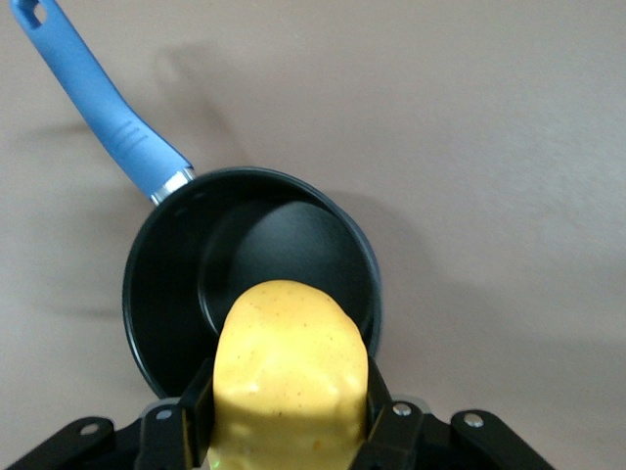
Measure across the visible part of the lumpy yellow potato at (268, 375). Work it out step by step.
Real size ≈ 5.0 cm
Edge pixels: (214, 373), (366, 379)
Size in pixels = sqrt((366 - 214)^2 + (379 - 373)^2) = 152 px
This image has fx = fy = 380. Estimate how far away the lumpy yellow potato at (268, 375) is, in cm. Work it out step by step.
Distance from the camera = focal length * real size / size in pixels = 380 * 5.0 / 152 = 12.5 cm
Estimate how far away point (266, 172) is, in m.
0.216
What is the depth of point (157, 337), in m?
0.265
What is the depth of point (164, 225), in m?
0.250
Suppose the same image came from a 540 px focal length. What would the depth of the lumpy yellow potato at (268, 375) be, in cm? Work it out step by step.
Distance from the camera = focal length * real size / size in pixels = 540 * 5.0 / 152 = 17.8 cm
